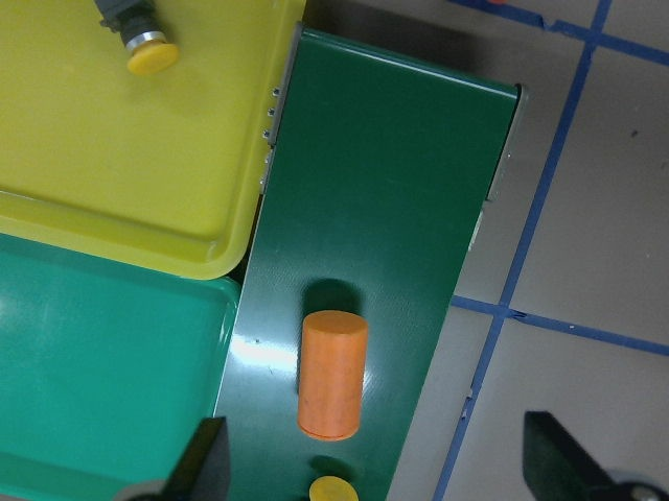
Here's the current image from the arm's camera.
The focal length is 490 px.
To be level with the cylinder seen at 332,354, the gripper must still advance 0.170 meters.
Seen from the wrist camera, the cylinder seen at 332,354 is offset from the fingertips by 0.015 meters to the left.
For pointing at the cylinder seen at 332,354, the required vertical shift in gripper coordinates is down.
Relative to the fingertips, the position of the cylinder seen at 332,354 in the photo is higher.
